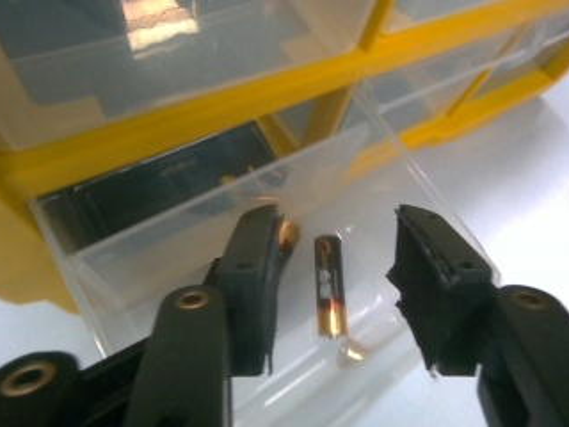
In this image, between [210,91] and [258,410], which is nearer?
[210,91]

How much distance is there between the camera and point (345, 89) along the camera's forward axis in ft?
0.501

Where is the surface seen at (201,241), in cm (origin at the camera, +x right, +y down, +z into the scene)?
(-3.5, 1.2, 16.6)

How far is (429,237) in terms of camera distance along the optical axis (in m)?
0.087

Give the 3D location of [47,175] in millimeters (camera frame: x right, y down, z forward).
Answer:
(-61, -10, 101)

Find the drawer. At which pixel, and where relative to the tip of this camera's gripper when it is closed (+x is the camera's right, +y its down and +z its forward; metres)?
[146, 241], offset (-0.060, 0.002, 0.018)

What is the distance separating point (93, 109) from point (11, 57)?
0.022 meters

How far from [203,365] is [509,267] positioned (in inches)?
10.00

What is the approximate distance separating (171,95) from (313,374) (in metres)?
0.157

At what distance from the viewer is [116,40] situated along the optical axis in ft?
0.296

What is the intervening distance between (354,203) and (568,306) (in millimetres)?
158

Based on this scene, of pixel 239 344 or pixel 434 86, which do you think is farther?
pixel 434 86

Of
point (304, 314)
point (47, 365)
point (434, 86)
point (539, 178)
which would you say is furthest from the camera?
point (539, 178)

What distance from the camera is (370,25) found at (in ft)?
0.428

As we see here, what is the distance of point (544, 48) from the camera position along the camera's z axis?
0.275 meters

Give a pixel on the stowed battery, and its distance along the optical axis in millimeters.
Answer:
(329, 285), 186 millimeters

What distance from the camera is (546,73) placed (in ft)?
1.006

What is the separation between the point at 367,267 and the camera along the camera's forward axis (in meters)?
0.233

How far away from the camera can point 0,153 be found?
0.095 metres
